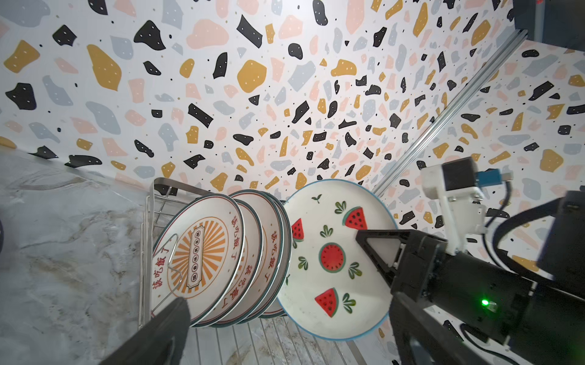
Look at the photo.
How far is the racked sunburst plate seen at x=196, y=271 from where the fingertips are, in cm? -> 23.8cm
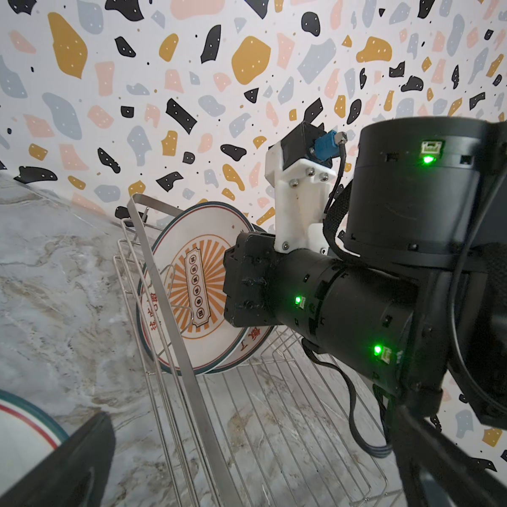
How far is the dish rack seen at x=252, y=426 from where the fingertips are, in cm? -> 30.4cm
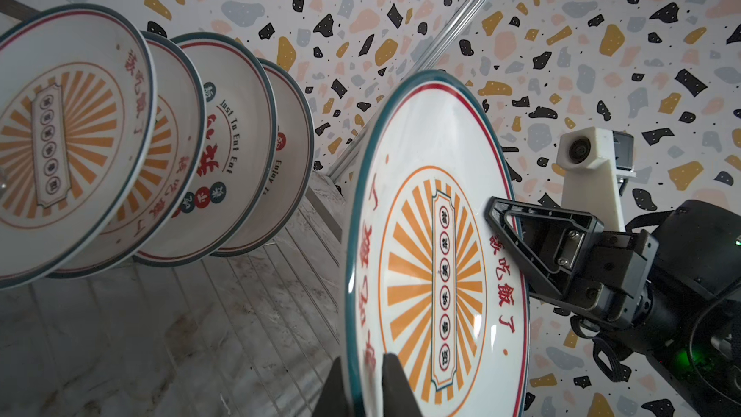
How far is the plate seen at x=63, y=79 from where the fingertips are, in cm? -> 27.5cm
